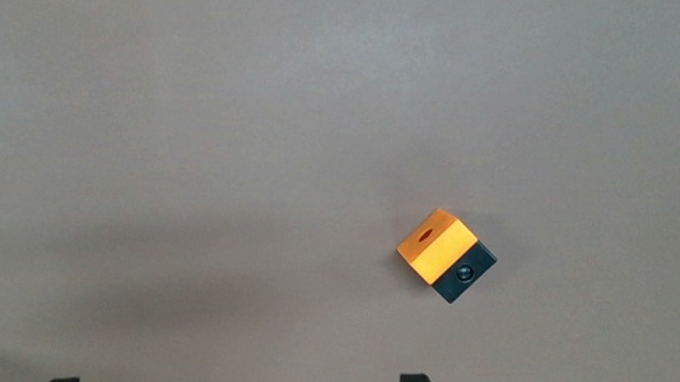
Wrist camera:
### Tell me the distance from the viewpoint to the block at (442, 249).
About 58.1 centimetres.

### Tell me the width of the block at (442, 249) in the real world.
About 8.8 centimetres.

